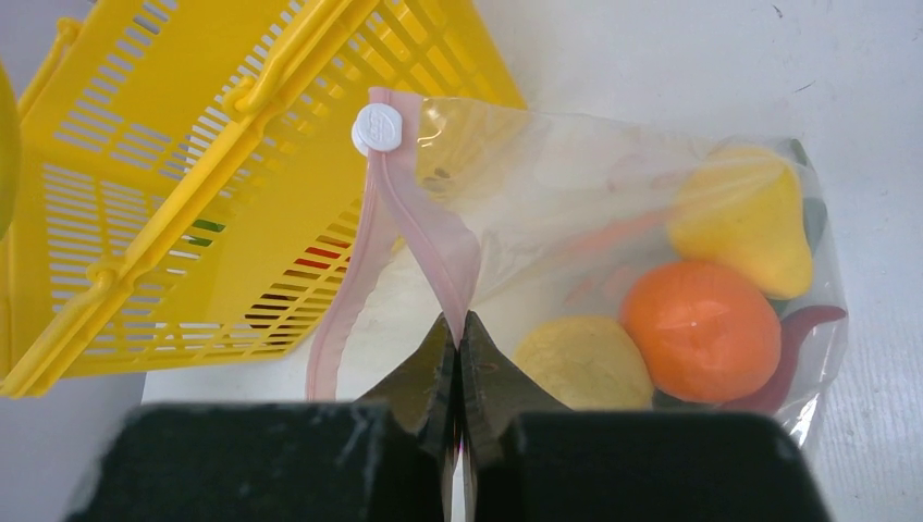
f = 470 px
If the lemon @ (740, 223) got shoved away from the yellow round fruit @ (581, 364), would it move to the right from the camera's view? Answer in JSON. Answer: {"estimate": "yes"}
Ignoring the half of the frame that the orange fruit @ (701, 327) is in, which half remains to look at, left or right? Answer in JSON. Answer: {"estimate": "left"}
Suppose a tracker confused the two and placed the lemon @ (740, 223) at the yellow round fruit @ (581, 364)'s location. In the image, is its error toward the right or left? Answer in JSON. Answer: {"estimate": "left"}
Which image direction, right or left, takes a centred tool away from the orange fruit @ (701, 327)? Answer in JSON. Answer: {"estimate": "left"}
